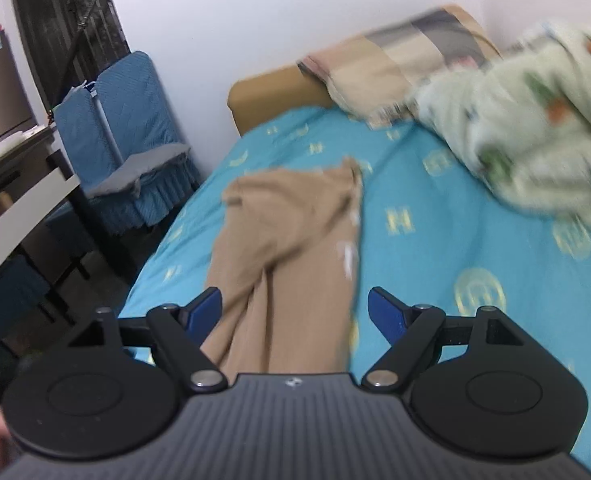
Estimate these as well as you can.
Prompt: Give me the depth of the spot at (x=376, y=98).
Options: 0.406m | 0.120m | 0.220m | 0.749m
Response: 0.749m

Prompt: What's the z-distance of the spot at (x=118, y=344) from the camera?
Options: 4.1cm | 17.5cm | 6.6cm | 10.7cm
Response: 6.6cm

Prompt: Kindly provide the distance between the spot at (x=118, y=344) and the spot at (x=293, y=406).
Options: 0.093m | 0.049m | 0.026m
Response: 0.049m

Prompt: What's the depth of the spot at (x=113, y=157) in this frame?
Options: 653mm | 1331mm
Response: 1331mm

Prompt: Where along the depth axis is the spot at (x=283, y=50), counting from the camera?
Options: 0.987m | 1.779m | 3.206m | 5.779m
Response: 0.987m

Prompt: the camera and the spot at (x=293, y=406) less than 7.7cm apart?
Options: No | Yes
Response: Yes

